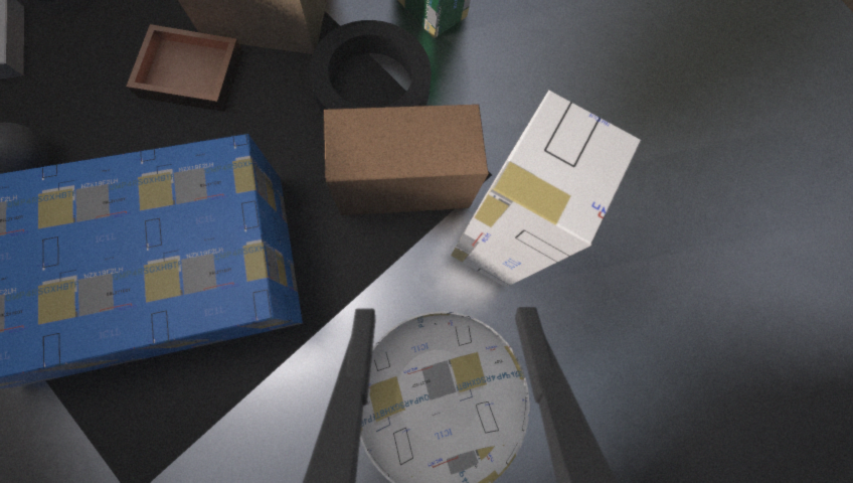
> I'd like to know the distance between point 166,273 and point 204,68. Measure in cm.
22 cm
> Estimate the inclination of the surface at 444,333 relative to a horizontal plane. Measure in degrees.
38 degrees
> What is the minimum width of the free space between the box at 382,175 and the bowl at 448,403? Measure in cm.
9 cm
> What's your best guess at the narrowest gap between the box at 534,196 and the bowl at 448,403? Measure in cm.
4 cm
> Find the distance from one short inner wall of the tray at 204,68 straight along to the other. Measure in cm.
7 cm
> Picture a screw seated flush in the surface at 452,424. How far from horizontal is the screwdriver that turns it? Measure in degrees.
90 degrees
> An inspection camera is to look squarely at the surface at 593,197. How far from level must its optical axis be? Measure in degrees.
90 degrees
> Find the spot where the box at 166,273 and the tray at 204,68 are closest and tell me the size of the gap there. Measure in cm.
7 cm
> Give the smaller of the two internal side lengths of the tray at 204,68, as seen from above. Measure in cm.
6 cm
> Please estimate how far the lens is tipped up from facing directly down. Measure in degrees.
15 degrees
